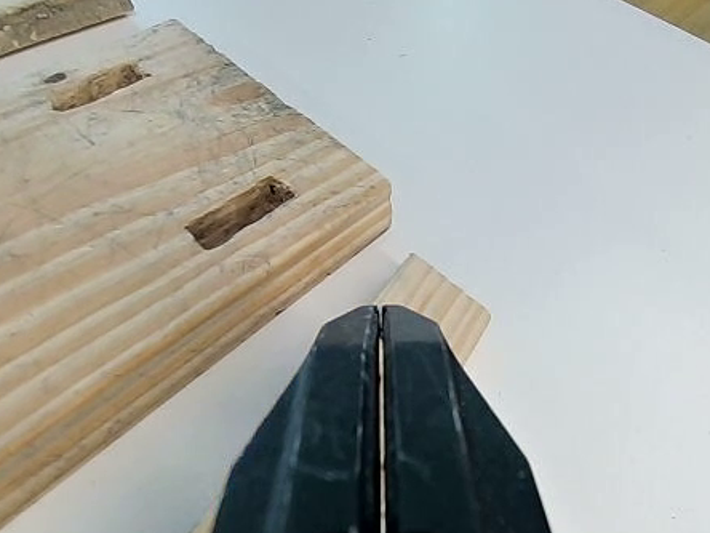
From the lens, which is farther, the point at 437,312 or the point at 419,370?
the point at 437,312

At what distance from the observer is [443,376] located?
0.069m

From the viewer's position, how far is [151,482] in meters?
0.133

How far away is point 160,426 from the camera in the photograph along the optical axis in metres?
0.143

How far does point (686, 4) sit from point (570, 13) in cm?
14.0

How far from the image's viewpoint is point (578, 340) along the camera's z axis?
17.7 cm

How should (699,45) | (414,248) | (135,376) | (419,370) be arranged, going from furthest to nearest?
(699,45), (414,248), (135,376), (419,370)

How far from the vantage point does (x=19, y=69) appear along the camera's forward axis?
0.806 feet

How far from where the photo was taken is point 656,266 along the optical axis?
0.204 meters

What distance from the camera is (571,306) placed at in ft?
0.612

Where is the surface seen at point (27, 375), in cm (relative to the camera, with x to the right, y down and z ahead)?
(-8.4, 2.8, 12.6)

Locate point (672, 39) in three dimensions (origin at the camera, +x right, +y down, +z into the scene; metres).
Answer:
(0.208, -0.148, 0.325)

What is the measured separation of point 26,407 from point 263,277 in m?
0.069

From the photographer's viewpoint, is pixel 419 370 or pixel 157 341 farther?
pixel 157 341

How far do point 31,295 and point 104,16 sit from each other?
198 millimetres

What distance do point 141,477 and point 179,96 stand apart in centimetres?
14.4

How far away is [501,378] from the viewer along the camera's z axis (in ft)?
0.540

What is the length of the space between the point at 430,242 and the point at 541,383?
70 mm

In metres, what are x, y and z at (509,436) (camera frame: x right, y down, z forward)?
(0.021, 0.023, 0.062)

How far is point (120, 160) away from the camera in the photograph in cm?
17.7

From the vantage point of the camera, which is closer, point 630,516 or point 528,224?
point 630,516

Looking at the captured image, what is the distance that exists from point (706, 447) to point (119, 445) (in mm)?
186

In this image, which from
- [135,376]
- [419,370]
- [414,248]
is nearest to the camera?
[419,370]
